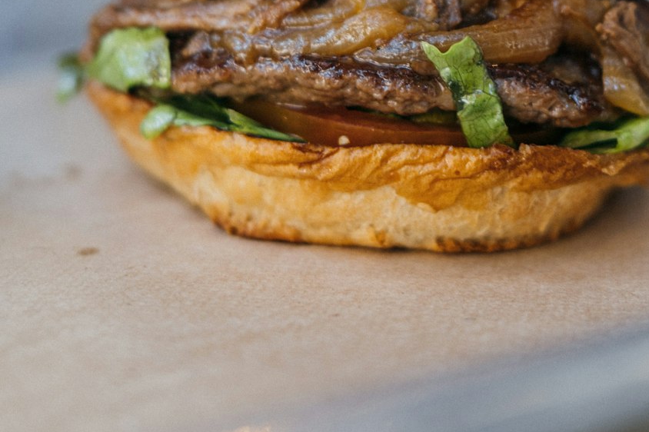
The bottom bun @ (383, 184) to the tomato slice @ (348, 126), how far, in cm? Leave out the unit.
1.2
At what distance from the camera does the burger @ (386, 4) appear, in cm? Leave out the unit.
30.3
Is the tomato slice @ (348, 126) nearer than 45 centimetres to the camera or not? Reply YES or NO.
YES.
